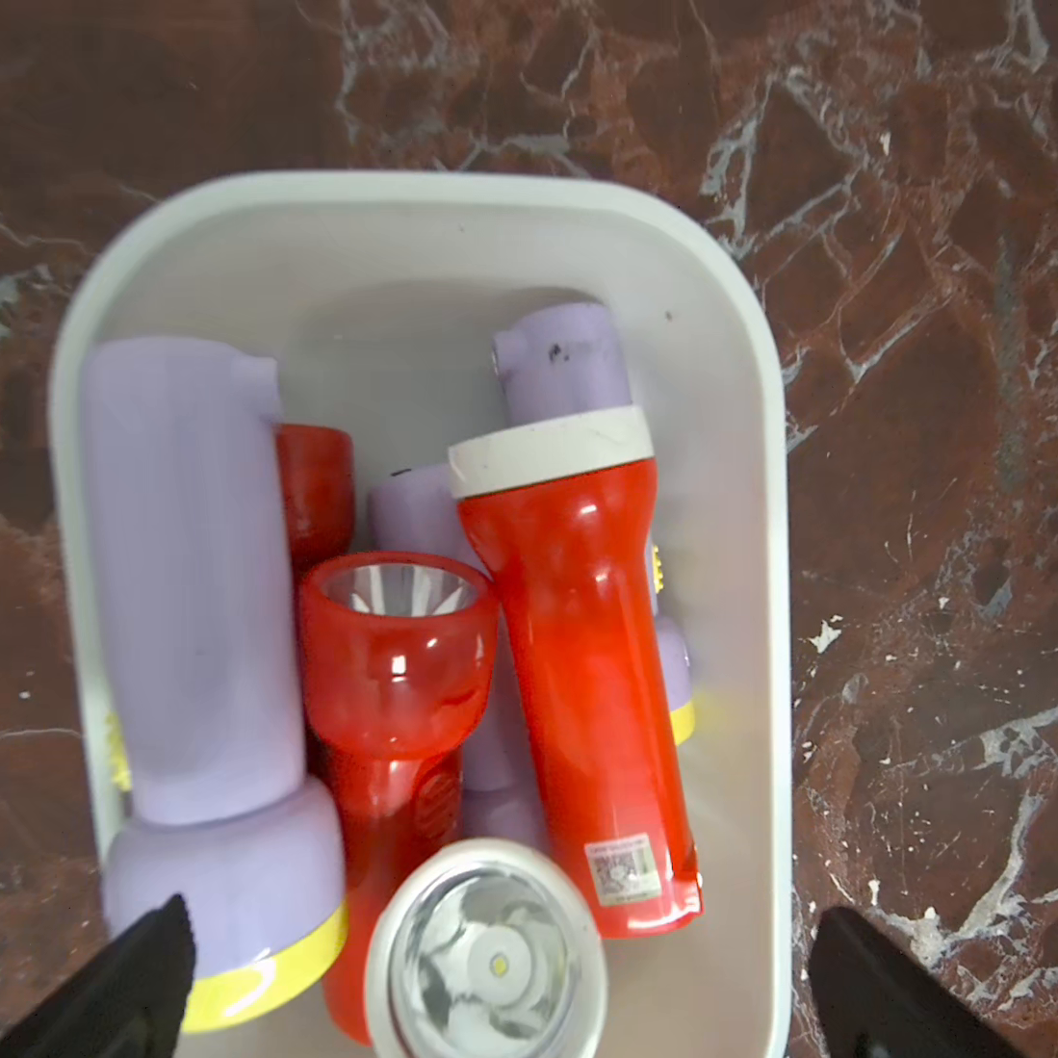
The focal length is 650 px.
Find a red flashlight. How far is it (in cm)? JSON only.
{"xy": [551, 483], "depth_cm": 13.5}
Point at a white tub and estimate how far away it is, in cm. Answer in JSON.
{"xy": [359, 274], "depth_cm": 17.0}
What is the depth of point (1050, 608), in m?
0.261
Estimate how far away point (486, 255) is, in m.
0.167
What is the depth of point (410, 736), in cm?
14.0
